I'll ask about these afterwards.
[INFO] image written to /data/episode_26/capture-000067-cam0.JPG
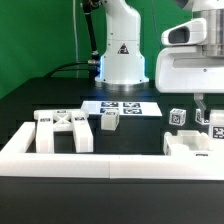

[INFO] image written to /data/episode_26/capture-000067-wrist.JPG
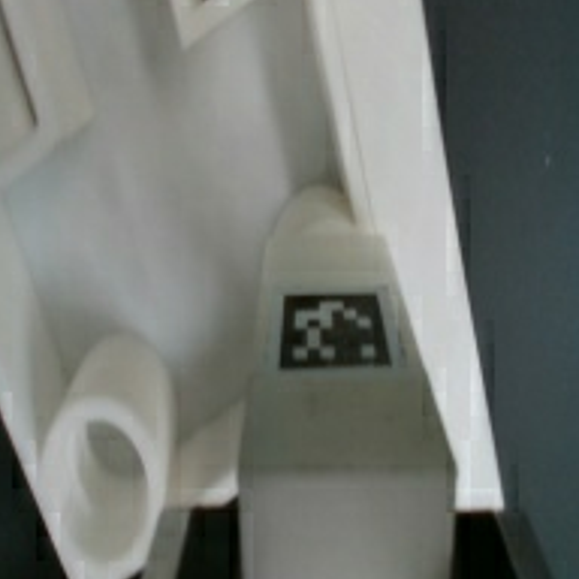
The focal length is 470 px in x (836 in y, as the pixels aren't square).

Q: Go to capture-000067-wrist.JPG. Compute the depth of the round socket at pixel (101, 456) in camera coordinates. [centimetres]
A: 14.8
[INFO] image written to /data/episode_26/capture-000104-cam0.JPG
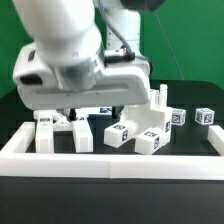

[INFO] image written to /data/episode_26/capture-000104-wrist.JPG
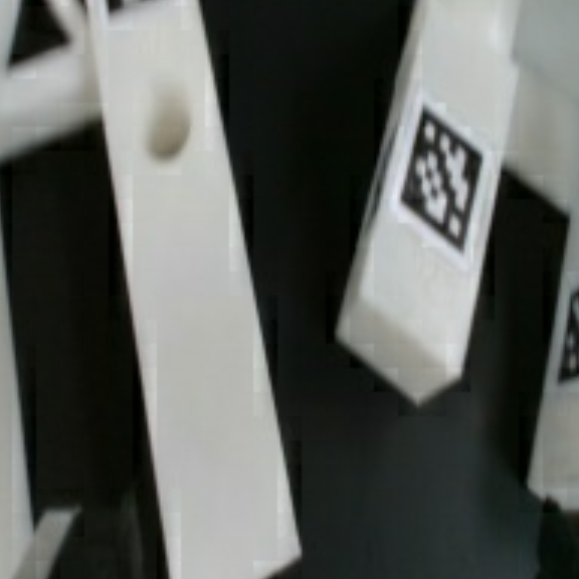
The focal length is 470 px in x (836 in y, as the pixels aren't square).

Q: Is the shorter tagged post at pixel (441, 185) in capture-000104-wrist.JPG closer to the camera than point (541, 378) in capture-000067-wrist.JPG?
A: yes
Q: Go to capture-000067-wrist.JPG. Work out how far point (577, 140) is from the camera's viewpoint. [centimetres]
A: 15.2
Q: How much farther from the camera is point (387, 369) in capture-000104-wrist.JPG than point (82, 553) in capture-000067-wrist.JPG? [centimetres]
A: 2.0
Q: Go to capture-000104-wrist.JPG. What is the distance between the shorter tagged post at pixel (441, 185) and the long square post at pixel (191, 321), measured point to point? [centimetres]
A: 7.5
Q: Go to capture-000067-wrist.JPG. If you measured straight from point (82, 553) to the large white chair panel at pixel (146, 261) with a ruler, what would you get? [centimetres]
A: 4.8
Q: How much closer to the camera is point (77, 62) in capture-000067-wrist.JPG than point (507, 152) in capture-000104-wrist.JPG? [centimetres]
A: 4.3
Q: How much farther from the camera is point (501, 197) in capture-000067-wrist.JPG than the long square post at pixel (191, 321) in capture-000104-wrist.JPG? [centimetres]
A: 3.1
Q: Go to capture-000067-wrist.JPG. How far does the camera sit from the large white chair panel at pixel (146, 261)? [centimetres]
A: 14.2
